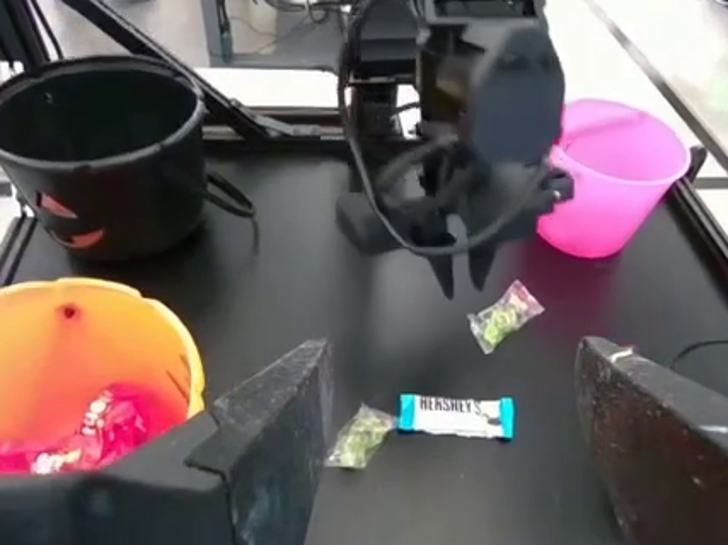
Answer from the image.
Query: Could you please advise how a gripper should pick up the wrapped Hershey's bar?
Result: Gently, across its narrow width
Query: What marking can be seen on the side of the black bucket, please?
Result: Part of an orange jack-o'-lantern face
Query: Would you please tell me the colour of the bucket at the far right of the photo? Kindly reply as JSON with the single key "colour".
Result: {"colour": "pink"}
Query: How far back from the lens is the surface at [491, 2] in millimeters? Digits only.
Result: 333
